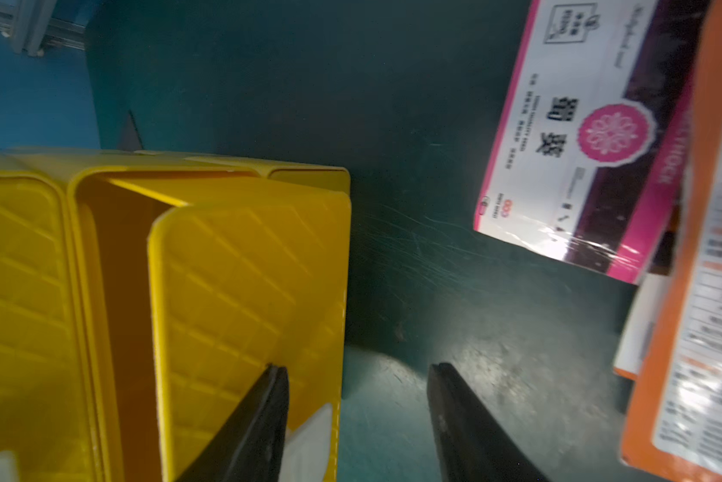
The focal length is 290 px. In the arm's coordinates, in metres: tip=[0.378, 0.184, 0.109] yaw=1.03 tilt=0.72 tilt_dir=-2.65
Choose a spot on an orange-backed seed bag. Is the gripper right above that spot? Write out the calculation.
Orange-backed seed bag: pixel (694, 431)
Where the gripper would land: (460, 298)
Gap right in the image ≈ 0.094 m
Gap up in the image ≈ -0.029 m
Image right, in the arm's axes = (cos(yaw), sin(yaw)) = (cos(1.03), sin(1.03)) = (0.515, 0.857)
Image up, in the arm's axes = (-sin(yaw), cos(yaw)) = (-0.857, 0.515)
Move = gap right × image right + gap up × image up = 0.094 × (0.515, 0.857) + (-0.029) × (-0.857, 0.515) = (0.073, 0.066) m
New position = tip + move = (0.378, 0.184) + (0.073, 0.066) = (0.451, 0.250) m
Distance to move = √(0.073² + 0.066²) = 0.098 m
Lined up (within 0.02 m)? 0.098 ≥ 0.02, so no
